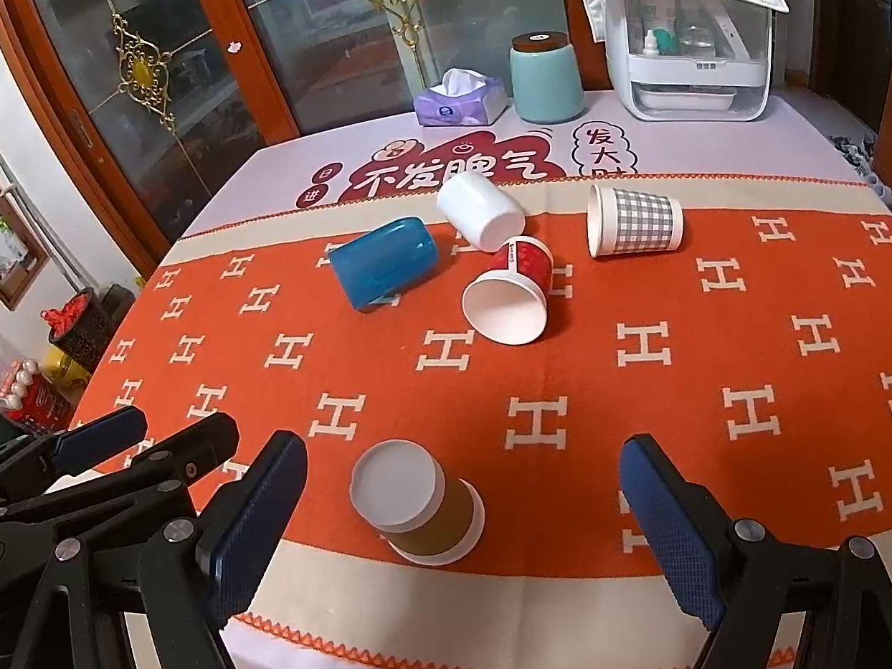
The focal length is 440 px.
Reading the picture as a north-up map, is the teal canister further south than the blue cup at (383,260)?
No
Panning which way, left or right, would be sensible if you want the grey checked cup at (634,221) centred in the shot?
Right
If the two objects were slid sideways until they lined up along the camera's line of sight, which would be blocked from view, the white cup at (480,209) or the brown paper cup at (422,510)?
The white cup
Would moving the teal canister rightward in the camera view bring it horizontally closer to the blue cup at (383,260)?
No
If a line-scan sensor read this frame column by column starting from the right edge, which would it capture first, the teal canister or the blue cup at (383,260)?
The teal canister
